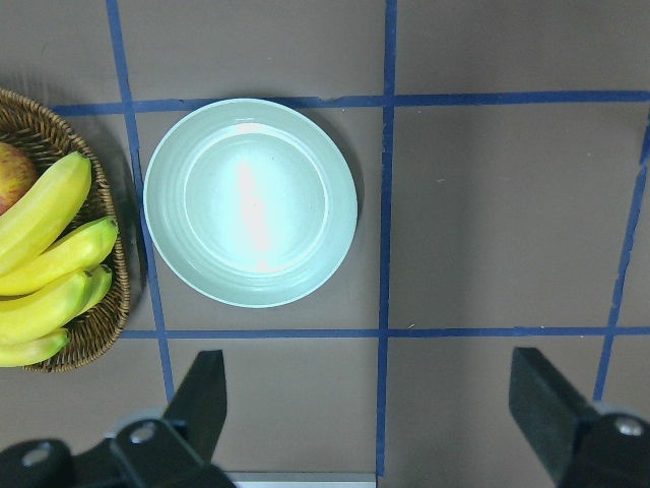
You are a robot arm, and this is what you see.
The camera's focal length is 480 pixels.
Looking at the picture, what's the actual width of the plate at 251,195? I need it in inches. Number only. 7.7
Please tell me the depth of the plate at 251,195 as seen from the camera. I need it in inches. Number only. 17.7
